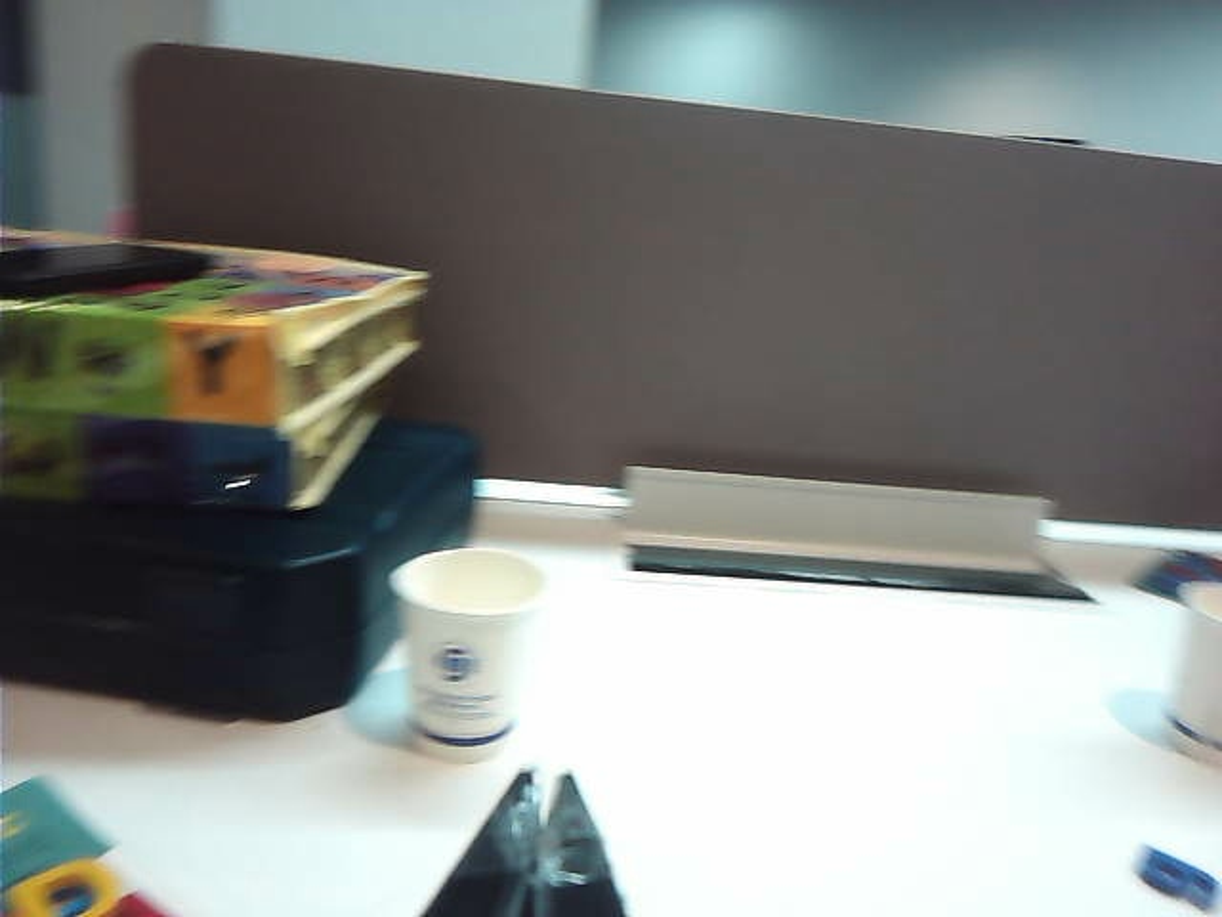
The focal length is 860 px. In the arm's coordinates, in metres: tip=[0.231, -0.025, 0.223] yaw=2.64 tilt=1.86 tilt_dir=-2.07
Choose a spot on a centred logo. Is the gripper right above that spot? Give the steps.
Centred logo: at (468, 652)
Where the gripper would land: below the image
Error right in the image ≈ -0.056 m
Error up in the image ≈ 0.284 m
Image right, in the arm's axes = (cos(yaw), sin(yaw)) = (cos(2.64), sin(2.64)) = (-0.877, 0.481)
Image up, in the arm's axes = (-sin(yaw), cos(yaw)) = (-0.481, -0.877)
Move = error right × image right + error up × image up = -0.056 × (-0.877, 0.481) + 0.284 × (-0.481, -0.877) = (-0.087, -0.276) m
Goal = tip + move = (0.231, -0.025) + (-0.087, -0.276) = (0.144, -0.301) m
Distance to move = √((-0.087)² + (-0.276)²) = 0.289 m
Lined up (within 0.02 m)? 0.289 ≥ 0.02, so no
